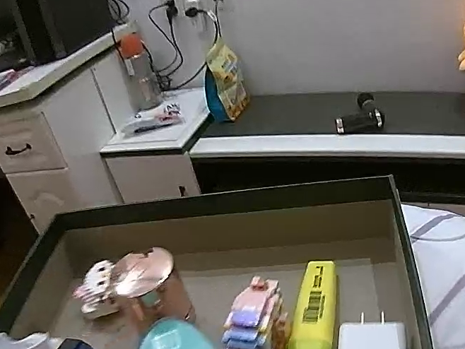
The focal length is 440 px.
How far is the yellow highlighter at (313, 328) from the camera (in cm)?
27.0
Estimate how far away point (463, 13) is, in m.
1.072
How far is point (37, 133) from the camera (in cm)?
104.6
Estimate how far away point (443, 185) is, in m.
1.051
